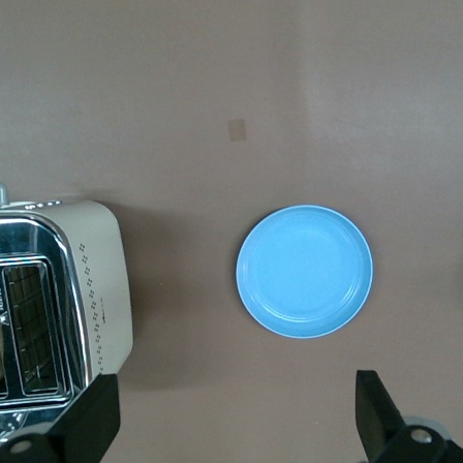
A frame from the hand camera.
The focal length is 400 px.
Input: Where would you grab the toaster, its left or right side, to pull it out toward the nearest side edge of the image?
Output: left
Input: If I widen the canvas only on the side where the toaster lies relative to the gripper, do I extend the right or left edge?
Output: left
